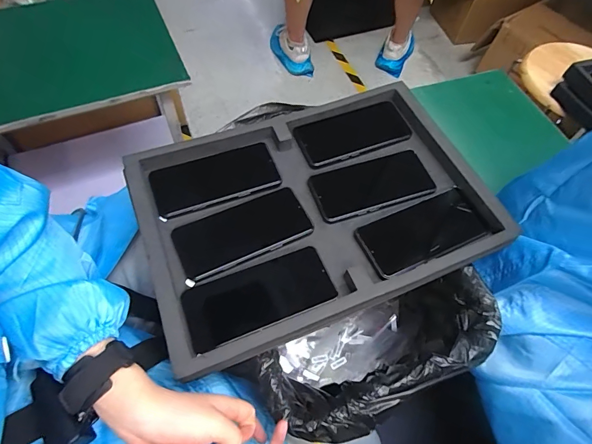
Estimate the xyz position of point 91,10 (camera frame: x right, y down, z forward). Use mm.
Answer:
(-552, -573, 985)

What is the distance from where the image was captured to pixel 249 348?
1.214 feet

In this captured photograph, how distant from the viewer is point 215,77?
1530 millimetres

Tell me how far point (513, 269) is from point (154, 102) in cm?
117.3

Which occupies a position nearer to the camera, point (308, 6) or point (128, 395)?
point (128, 395)

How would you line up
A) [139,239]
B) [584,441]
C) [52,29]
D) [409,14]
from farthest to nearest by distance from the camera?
[409,14] > [52,29] > [139,239] > [584,441]

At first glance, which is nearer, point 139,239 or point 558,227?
point 558,227

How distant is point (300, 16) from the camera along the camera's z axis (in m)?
1.443

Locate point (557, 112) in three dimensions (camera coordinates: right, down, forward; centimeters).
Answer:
(65.3, -27.4, 90.9)

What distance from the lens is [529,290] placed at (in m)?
0.479

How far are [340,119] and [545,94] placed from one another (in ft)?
2.285

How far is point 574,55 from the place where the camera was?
1.006m

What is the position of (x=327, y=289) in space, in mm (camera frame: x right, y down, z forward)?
(36, 76, 412)

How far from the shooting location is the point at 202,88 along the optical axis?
1461mm

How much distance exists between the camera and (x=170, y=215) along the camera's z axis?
1.495 ft

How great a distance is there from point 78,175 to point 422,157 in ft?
3.231

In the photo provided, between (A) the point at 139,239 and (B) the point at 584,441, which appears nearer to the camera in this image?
(B) the point at 584,441

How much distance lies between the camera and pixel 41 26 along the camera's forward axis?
0.995 m

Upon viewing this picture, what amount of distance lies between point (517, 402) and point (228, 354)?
1.206 feet

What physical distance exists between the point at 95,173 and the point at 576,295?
1170 mm

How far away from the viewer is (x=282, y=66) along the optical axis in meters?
1.562

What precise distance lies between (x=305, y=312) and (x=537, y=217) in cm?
36.2

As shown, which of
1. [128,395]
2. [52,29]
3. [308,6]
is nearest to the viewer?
[128,395]
